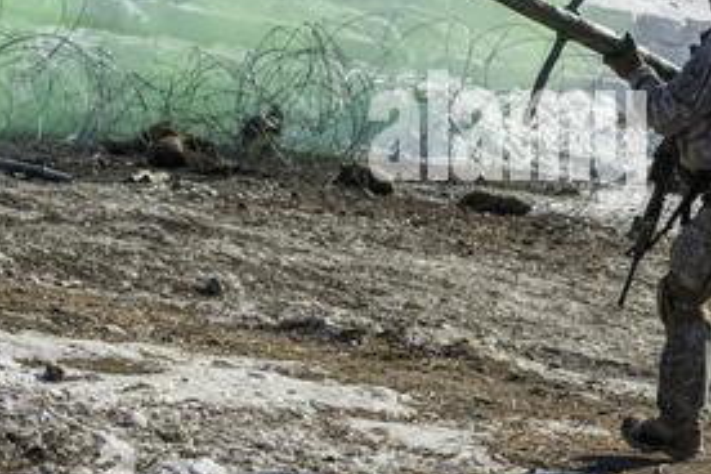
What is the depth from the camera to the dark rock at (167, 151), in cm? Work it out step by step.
Edge pixels: (147, 151), (187, 151)
Actual span parallel to the image plane ≈ 26.6 cm
Span in pixels = 187 − 147 = 40 px
Focal length ≈ 1860 px
Depth = focal length × actual span ÷ span in pixels = 1860 × 26.6 ÷ 40 = 1236.9 cm
